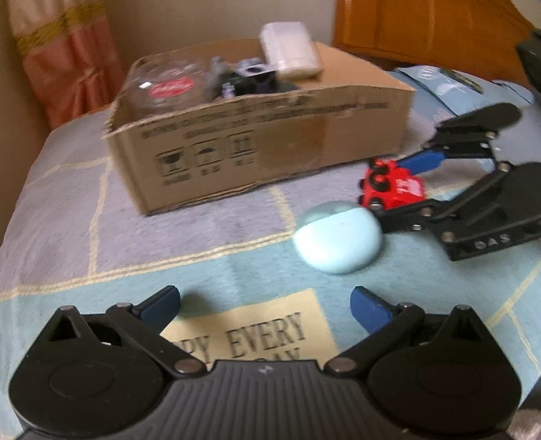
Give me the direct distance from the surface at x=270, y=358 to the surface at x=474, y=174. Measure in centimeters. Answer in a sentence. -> The real-world distance between the surface at x=270, y=358 and the surface at x=474, y=174 is approximately 31.4 centimeters.
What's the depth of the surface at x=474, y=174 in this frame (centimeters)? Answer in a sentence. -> Looking through the camera, the surface at x=474, y=174 is about 25.2 centimeters away.
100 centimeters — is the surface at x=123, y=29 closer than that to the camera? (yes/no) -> Yes.
